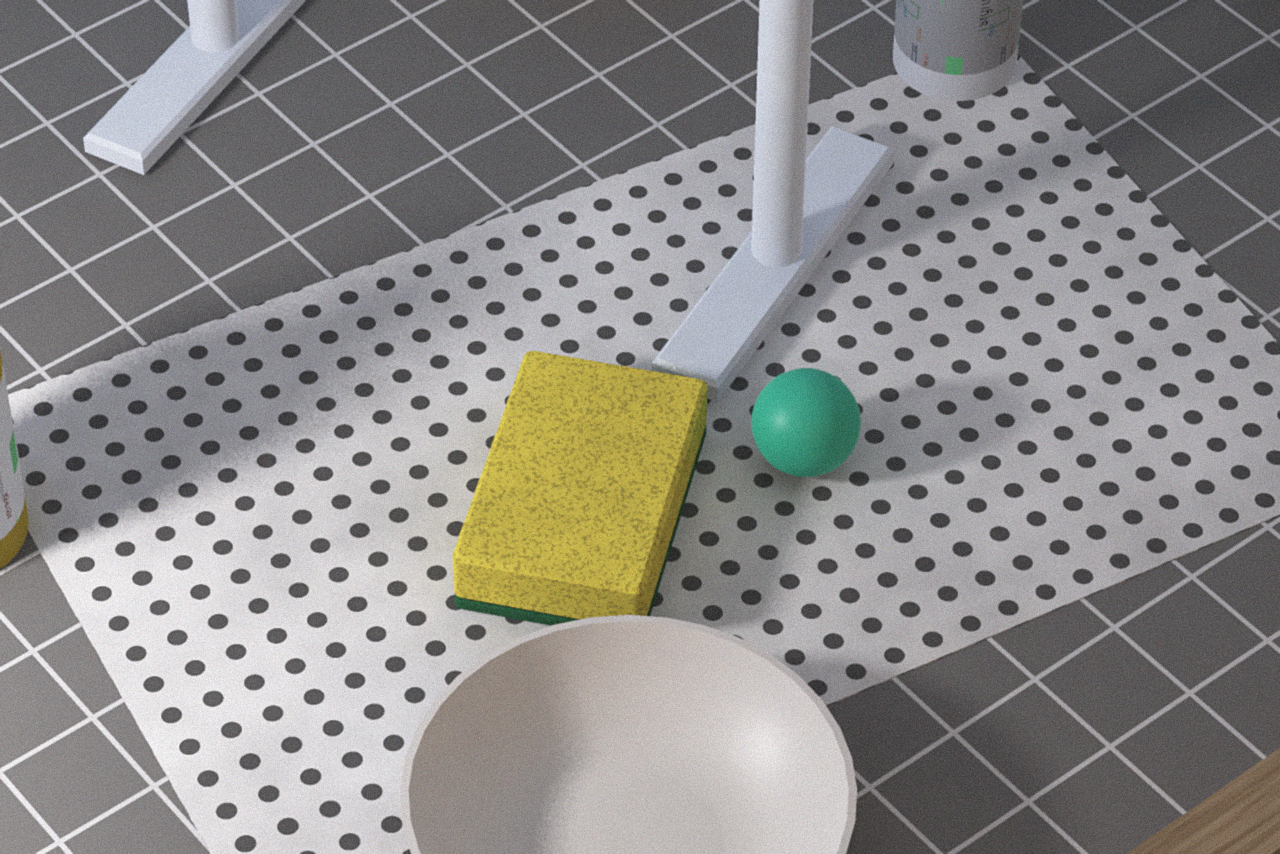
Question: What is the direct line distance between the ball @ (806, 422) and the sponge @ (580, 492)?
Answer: 0.09 m.

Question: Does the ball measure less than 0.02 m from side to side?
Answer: No.

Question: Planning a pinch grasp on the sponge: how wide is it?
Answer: 0.08 m.

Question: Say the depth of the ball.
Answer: 1.49 m.

